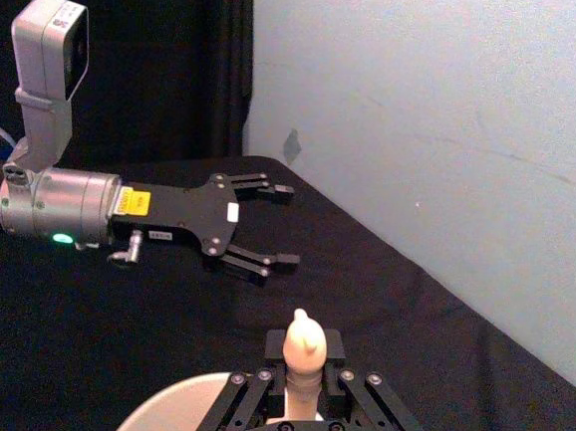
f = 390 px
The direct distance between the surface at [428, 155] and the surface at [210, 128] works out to 57.0 cm.
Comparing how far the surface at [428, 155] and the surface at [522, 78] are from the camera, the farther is the surface at [428, 155].
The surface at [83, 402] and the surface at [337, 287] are 27.9 cm apart.
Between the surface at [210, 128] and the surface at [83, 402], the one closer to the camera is the surface at [83, 402].
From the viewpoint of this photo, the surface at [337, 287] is 46.3 cm away.
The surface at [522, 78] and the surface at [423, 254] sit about 23.8 cm from each other.
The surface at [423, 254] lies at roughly 52.0 cm from the camera.
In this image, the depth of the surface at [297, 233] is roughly 57.0 cm.
